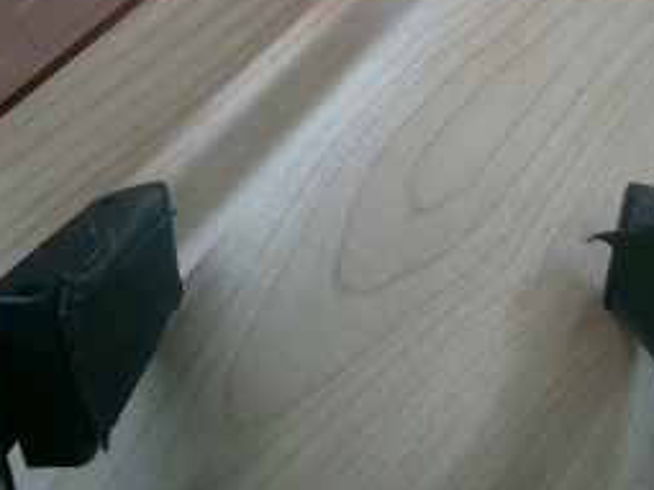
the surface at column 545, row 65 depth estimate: 12.4 cm
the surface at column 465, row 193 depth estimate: 11.1 cm
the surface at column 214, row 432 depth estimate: 9.5 cm
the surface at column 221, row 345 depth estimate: 10.1 cm
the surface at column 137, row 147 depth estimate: 11.8 cm
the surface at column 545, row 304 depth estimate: 10.2 cm
